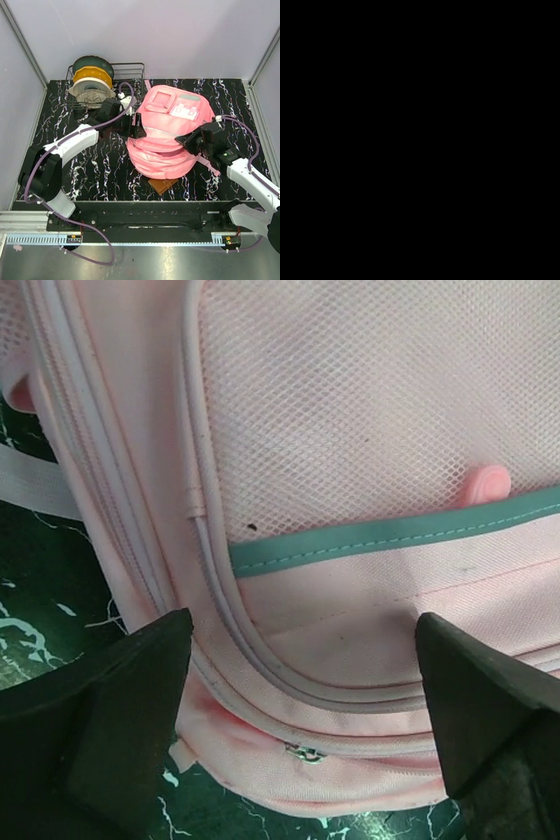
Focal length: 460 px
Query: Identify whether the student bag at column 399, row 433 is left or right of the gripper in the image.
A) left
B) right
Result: B
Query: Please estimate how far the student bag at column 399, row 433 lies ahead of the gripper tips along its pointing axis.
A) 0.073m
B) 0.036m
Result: B
